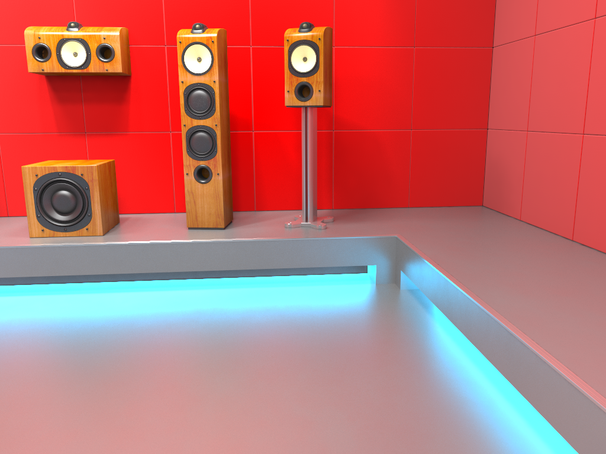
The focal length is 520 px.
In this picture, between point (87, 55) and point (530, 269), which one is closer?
point (530, 269)

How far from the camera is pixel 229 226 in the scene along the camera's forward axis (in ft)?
9.48

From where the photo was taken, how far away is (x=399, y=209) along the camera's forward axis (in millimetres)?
3364

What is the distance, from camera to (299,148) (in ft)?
10.8

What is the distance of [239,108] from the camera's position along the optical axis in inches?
126

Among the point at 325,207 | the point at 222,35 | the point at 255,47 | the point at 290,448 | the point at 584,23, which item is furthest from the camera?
the point at 325,207

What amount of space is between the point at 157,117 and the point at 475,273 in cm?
210

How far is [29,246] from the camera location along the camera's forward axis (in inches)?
97.2

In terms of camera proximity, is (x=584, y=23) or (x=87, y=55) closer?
(x=584, y=23)

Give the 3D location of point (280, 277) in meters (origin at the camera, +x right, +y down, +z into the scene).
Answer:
(-0.12, 0.27, 2.79)

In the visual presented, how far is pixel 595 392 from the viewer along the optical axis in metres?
1.13

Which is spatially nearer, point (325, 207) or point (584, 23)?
point (584, 23)

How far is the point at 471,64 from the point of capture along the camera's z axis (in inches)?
129

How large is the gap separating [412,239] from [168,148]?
160 cm

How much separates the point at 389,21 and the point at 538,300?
210 centimetres

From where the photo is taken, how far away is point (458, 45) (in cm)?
324

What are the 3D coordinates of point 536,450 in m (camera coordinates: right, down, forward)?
(0.60, 0.57, 1.34)

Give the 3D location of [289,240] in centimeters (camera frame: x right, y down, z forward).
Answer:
(-7, 7, 258)

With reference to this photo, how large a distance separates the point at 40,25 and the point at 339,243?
2122mm

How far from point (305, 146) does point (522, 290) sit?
1393 mm

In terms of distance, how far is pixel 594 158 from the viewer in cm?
232

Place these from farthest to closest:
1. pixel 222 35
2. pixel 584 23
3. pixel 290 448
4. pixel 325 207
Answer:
pixel 325 207, pixel 222 35, pixel 584 23, pixel 290 448

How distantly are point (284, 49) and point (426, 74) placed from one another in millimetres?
1048
